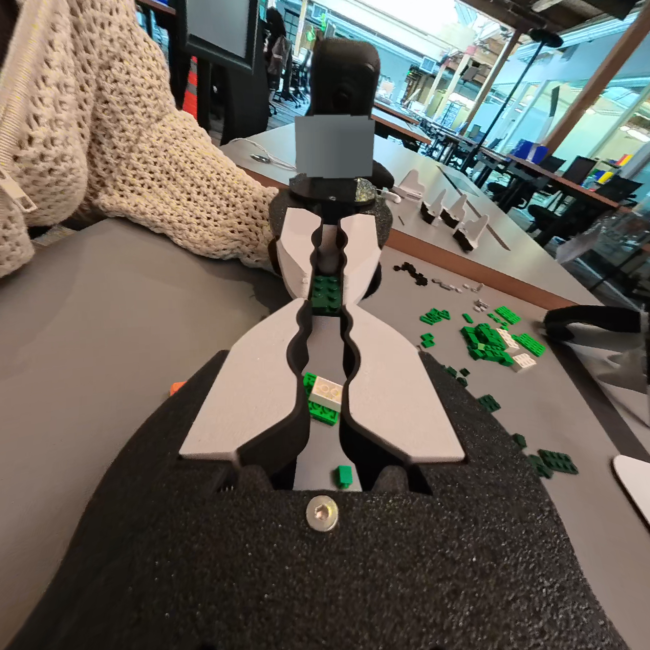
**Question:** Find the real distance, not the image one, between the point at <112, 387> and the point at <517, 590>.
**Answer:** 7.9 inches

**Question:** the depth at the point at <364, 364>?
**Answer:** 3.5 inches

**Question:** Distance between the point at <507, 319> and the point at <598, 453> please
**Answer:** 7.5 inches

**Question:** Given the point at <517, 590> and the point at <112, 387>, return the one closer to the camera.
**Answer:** the point at <517, 590>

